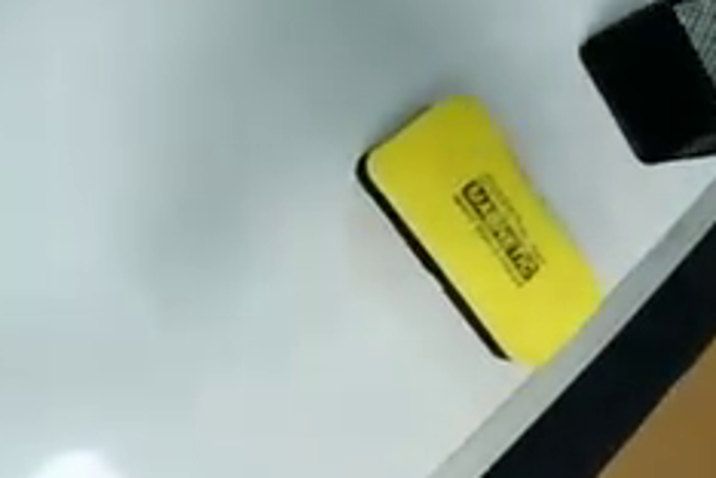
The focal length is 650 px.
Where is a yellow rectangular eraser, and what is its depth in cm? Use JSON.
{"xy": [451, 185], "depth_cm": 24.0}
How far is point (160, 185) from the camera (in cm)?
22.0
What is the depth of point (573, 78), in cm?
29.2
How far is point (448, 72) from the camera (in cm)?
26.6
